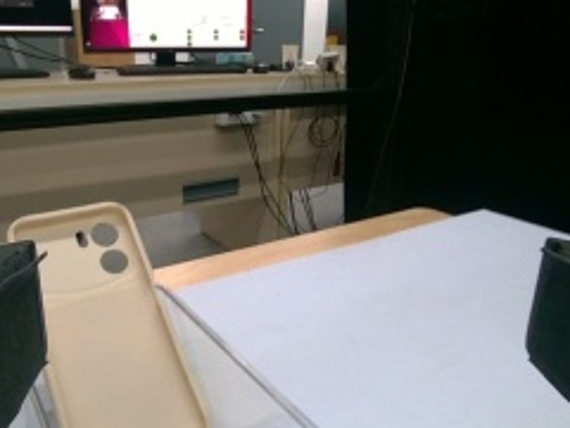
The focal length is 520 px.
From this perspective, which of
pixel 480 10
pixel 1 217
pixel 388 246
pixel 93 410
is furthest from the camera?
pixel 480 10

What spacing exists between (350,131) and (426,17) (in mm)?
375

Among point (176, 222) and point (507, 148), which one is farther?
point (176, 222)

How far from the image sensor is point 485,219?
28.30 inches

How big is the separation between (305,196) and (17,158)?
1.030m

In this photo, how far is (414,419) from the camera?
1.093 feet

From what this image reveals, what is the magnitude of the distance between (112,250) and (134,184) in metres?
1.250

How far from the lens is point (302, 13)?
16.205 ft

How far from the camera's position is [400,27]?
4.882 ft

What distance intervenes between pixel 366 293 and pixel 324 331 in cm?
8.6

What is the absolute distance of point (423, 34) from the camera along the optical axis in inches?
59.97

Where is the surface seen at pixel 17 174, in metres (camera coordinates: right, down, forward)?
(-0.718, -0.106, 1.316)

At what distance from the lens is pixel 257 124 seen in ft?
5.617

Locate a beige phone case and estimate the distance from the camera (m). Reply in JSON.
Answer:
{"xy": [110, 348], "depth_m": 0.297}

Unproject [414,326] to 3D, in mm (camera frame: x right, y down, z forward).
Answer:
(107, 95, 443)

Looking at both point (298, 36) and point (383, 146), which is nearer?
point (383, 146)

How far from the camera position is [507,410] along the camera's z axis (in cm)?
34.8

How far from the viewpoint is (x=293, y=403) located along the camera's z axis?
0.340m
